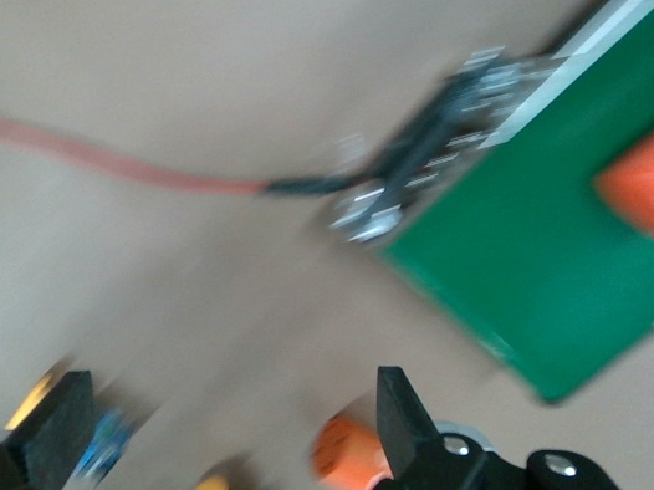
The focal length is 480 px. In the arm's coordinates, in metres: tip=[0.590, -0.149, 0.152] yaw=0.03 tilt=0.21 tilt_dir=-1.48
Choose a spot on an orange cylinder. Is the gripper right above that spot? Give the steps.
Orange cylinder: at (348, 459)
Spot straight below the gripper: (249, 219)
Gap right in the image: about 0.065 m
Gap up in the image: about -0.162 m
Image right, in the arm's axes = (cos(yaw), sin(yaw)) = (cos(0.03), sin(0.03)) = (1.000, 0.030)
Image up, in the arm's axes = (-sin(yaw), cos(yaw)) = (-0.030, 1.000)
Move = gap right * image right + gap up * image up = 0.065 * (1.000, 0.030) + (-0.162) * (-0.030, 1.000) = (0.070, -0.160) m
Target = tip + move = (0.590, -0.149) + (0.070, -0.160) = (0.660, -0.309) m
Distance to move = sqrt(0.070^2 + (-0.160)^2) = 0.175 m
Lined up (within 0.02 m)? 0.175 >= 0.02, so no
